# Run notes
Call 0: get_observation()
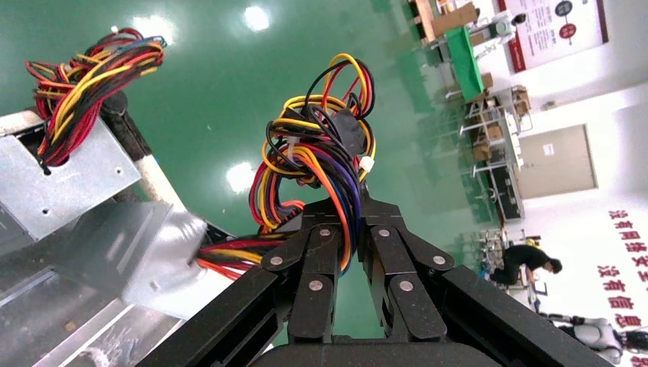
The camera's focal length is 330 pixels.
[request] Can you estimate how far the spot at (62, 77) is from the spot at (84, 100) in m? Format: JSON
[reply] {"result_m": 0.084}
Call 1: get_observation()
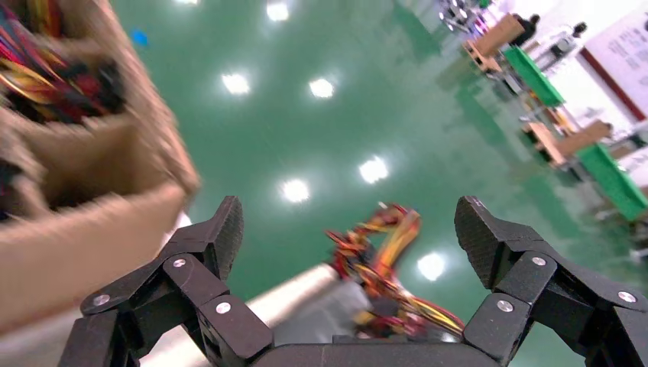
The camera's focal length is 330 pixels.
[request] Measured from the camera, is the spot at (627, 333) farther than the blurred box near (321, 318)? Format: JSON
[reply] {"result": false}
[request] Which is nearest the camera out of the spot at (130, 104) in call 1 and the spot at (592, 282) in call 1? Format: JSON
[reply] {"result": "spot at (592, 282) in call 1"}
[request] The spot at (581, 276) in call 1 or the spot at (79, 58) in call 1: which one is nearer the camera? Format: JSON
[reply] {"result": "spot at (581, 276) in call 1"}
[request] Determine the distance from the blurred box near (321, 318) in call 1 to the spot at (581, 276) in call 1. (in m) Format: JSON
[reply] {"result_m": 0.256}
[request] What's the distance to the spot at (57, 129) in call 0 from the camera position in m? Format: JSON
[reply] {"result_m": 0.218}
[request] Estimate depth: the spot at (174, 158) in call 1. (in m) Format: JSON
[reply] {"result_m": 0.273}
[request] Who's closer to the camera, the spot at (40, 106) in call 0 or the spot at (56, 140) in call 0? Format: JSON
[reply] {"result": "spot at (56, 140) in call 0"}
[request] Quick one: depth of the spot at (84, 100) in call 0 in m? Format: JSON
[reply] {"result_m": 0.223}
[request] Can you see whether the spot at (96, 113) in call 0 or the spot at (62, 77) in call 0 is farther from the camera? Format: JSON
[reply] {"result": "spot at (62, 77) in call 0"}
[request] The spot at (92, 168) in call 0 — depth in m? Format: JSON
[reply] {"result_m": 0.237}
